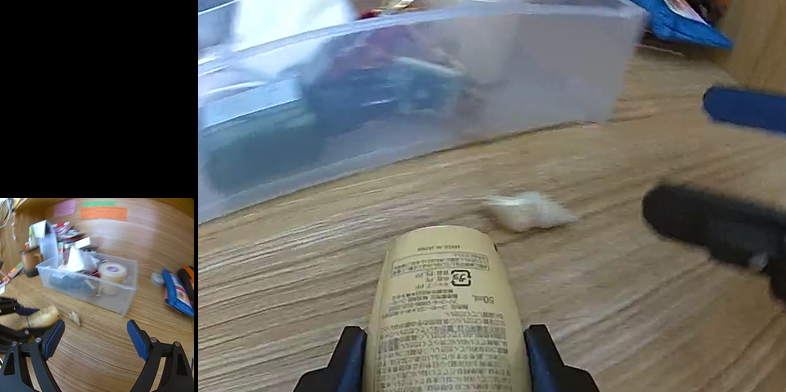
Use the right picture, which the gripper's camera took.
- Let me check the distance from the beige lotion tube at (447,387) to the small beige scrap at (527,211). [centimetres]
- The straight-line distance between the beige lotion tube at (447,387) and the small beige scrap at (527,211) is 8.6 cm.
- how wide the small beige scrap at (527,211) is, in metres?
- A grasp on the small beige scrap at (527,211) requires a jaw opening of about 0.017 m.
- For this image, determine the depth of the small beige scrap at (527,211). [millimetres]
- The small beige scrap at (527,211) sits 156 mm from the camera.
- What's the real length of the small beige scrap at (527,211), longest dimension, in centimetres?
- Taking its longest dimension, the small beige scrap at (527,211) measures about 3.6 cm.
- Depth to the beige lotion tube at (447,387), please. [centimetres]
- Measured from the camera, the beige lotion tube at (447,387) is 9.3 cm away.
